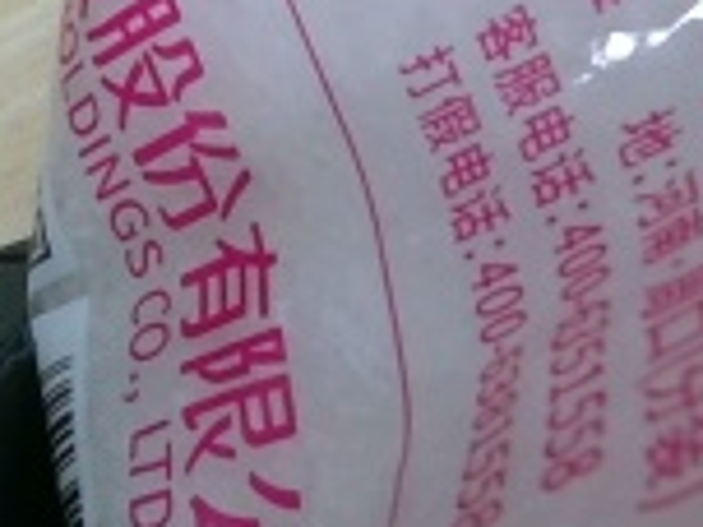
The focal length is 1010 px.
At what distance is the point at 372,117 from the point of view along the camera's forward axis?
9.1cm

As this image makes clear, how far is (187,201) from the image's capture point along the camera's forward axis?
88 millimetres

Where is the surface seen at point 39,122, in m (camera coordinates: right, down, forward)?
(-0.037, -0.017, 0.122)

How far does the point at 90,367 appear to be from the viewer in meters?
0.08

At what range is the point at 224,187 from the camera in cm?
8.8

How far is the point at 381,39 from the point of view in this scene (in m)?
0.09

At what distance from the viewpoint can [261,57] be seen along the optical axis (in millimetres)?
92

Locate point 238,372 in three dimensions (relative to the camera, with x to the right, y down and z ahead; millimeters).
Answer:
(-9, 9, 82)

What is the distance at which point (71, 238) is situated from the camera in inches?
3.46

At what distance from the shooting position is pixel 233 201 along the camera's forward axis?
88mm

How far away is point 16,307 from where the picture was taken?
87 mm

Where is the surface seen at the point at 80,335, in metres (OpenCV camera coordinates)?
(-0.022, 0.006, 0.084)
